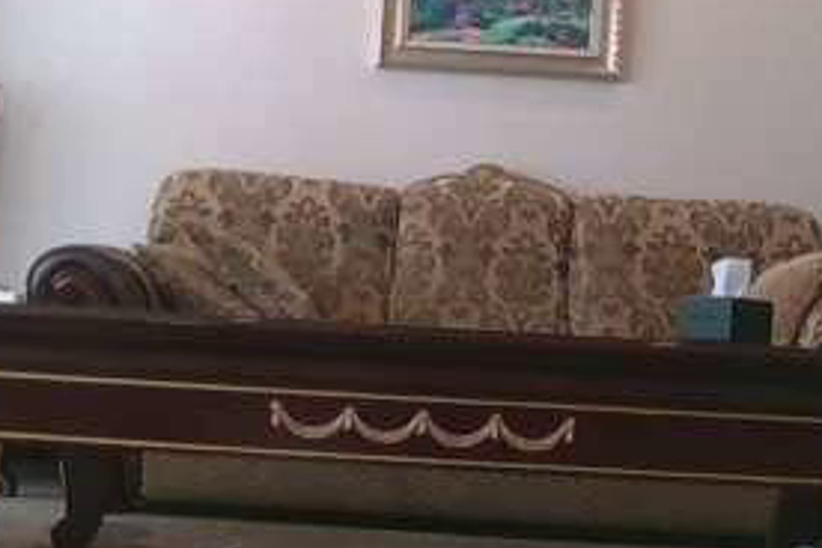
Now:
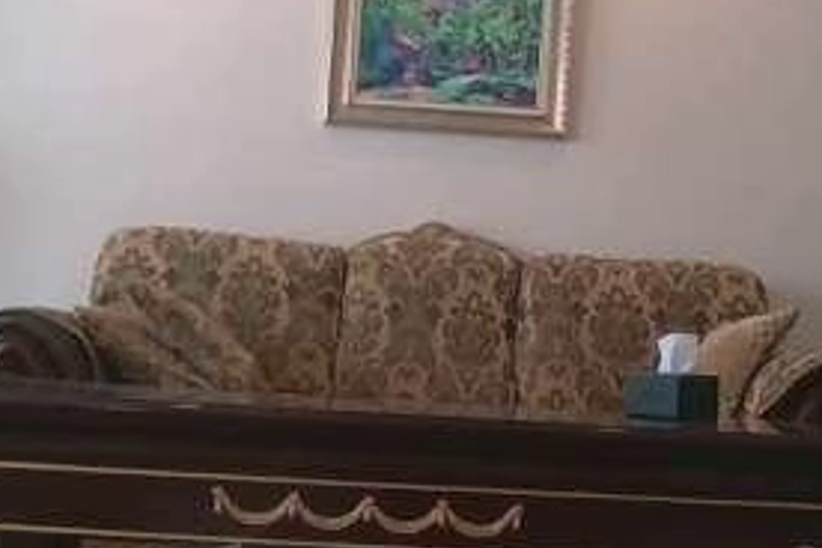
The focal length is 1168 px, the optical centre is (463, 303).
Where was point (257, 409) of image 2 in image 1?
[312, 331]
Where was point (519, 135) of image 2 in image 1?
[572, 77]
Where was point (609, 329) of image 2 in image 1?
[661, 268]
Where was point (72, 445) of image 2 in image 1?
[134, 359]
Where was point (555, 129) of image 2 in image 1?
[608, 71]
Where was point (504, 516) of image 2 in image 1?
[557, 431]
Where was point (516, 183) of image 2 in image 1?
[568, 125]
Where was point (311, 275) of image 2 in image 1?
[364, 216]
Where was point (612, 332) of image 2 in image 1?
[664, 271]
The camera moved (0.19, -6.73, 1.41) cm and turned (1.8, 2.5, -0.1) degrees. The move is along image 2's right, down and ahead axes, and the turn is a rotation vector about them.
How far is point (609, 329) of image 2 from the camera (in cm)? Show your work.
Same point in image 1: (661, 268)
Lens distortion: small
Without the rotation = (661, 268) rotated by (-1.8, -2.5, 0.1) degrees = (609, 305)
Shift in y = 305 − 329 = -24 px
Pixels from centre = 305 − 303 = 2 px
Depth = (focal length × move down − pixels from centre × move ahead) ÷ shift = (1168 × (-6.73) − 2 × 1.41) ÷ (-24) = (-7860.64 − 2.82) ÷ (-24) = -7863.46 ÷ (-24) = 327.6 cm
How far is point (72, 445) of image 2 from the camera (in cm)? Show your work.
Same point in image 1: (134, 359)
Lens distortion: small
Without the rotation = (134, 359) rotated by (-1.8, -2.5, 0.1) degrees = (77, 396)
Shift in y = 396 − 445 = -49 px
Pixels from centre = 396 − 303 = 93 px
Depth = (focal length × move down − pixels from centre × move ahead) ÷ shift = (1168 × (-6.73) − 93 × 1.41) ÷ (-49) = (-7860.64 − 131.13) ÷ (-49) = -7991.77 ÷ (-49) = 163.1 cm
